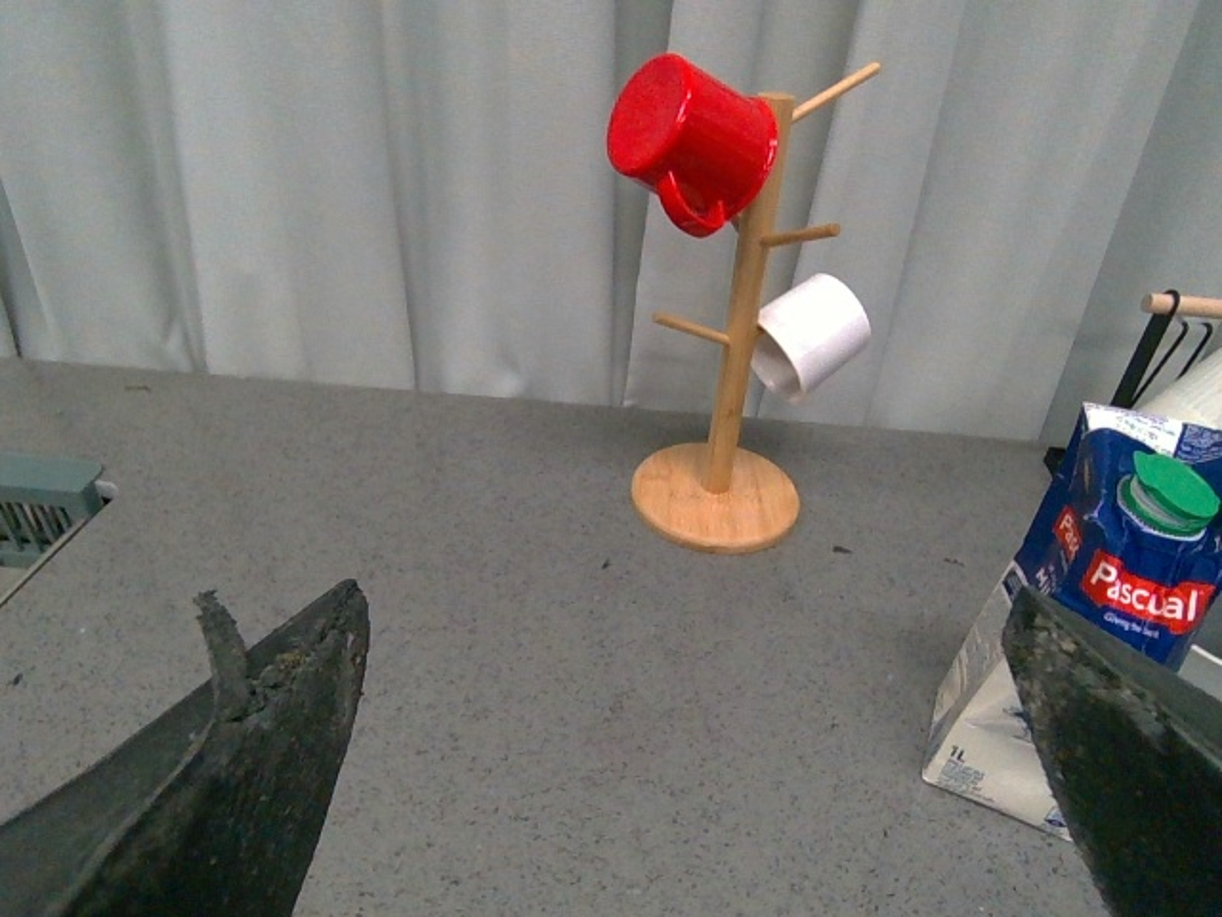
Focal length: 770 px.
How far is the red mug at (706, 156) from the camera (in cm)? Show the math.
True span ≈ 9.2 cm
Edge pixels: (615, 107), (760, 185)
Apparent span = √((760 − 615)² + (185 − 107)²) = 165 px
Depth = focal length × true span ÷ apparent span = 770 × 9.2 ÷ 165 = 42.9 cm
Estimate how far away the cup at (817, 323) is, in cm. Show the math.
True span ≈ 9.0 cm
Edge pixels: (758, 374), (853, 294)
Apparent span = √((853 − 758)² + (374 − 294)²) = 124 px
Depth = focal length × true span ÷ apparent span = 770 × 9.0 ÷ 124 = 55.9 cm
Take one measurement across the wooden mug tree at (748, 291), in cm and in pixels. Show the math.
True span ≈ 29.4 cm
Edge pixels: (701, 550), (784, 95)
Apparent span = √((784 − 701)² + (550 − 95)²) = 463 px
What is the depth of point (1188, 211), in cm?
61.4
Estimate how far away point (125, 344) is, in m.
0.716
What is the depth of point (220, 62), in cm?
58.2
